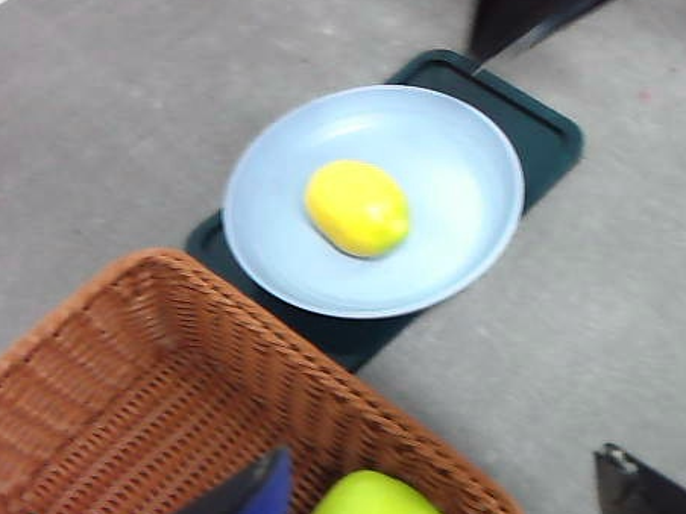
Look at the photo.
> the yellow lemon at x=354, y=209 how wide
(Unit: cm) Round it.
My estimate is 7 cm.
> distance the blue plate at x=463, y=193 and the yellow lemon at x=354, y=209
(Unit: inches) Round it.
Around 4 in.
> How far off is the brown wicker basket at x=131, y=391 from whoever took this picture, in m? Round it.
The depth is 0.42 m.
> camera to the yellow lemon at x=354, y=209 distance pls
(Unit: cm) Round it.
43 cm or so.
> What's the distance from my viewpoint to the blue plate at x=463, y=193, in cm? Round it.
Around 49 cm.
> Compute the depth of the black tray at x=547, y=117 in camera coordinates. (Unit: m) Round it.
I'd estimate 0.52 m.
